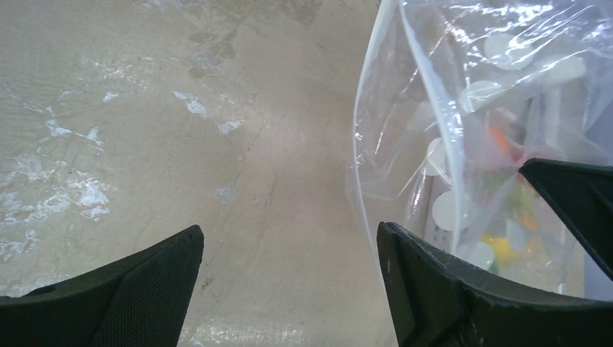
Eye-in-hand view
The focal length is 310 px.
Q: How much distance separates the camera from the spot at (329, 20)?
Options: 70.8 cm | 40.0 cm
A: 40.0 cm
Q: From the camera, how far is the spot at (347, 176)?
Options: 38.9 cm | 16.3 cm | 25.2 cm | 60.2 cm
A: 38.9 cm
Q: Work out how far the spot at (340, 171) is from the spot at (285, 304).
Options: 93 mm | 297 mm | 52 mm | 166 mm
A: 166 mm
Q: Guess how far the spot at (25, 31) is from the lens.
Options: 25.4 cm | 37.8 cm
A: 25.4 cm
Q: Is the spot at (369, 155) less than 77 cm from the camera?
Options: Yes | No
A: Yes
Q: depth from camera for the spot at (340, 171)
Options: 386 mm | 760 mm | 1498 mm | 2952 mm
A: 386 mm
